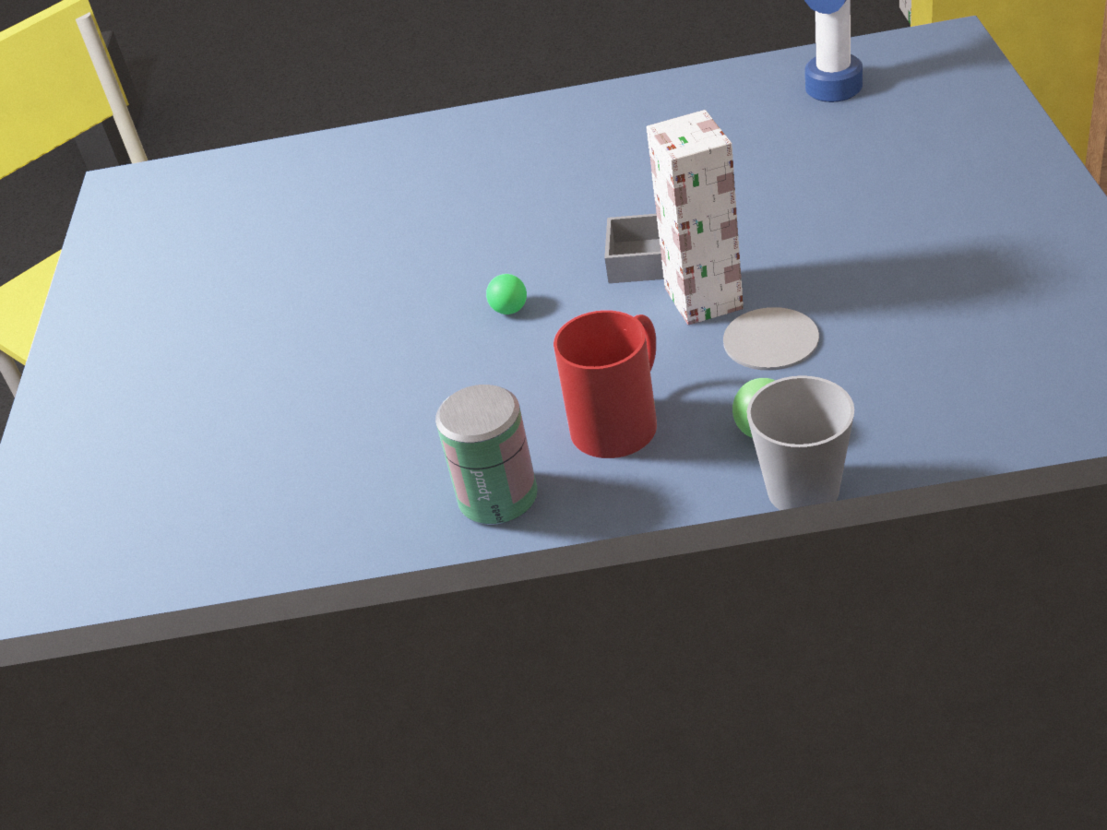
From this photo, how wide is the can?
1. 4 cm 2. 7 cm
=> 2.
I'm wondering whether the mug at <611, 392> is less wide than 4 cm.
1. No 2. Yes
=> 1.
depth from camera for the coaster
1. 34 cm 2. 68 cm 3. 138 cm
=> 3.
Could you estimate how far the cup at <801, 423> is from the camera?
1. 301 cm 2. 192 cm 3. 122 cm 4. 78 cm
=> 3.
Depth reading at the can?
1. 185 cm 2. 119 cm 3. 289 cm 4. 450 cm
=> 2.
